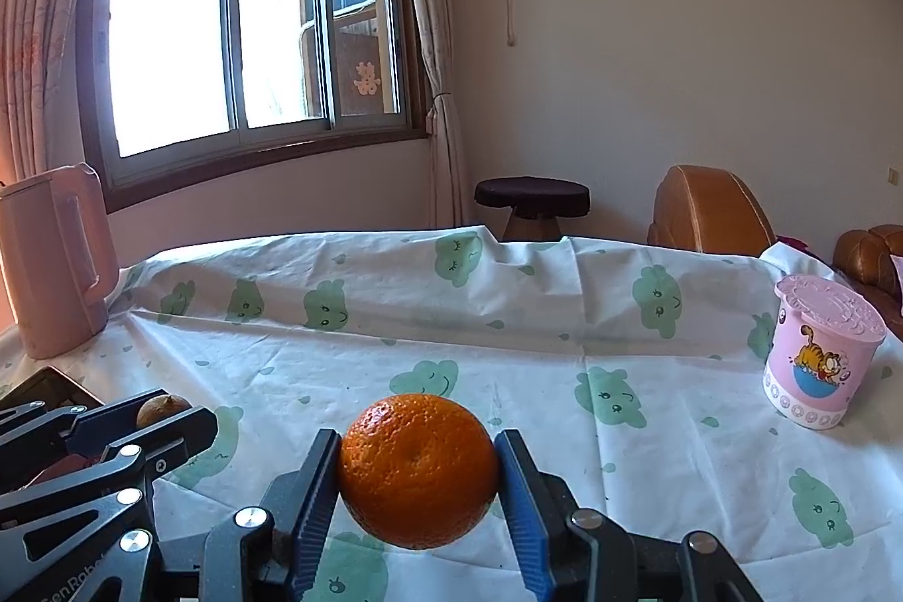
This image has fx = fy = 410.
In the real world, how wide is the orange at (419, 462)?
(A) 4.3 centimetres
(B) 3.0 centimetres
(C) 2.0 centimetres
(A)

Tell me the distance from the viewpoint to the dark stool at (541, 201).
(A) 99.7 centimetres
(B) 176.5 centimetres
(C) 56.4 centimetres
(B)

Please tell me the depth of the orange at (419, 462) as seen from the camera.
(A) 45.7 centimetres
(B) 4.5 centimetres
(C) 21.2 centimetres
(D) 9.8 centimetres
(D)

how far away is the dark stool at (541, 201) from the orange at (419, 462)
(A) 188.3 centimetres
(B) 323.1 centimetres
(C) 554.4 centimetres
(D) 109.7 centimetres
(A)

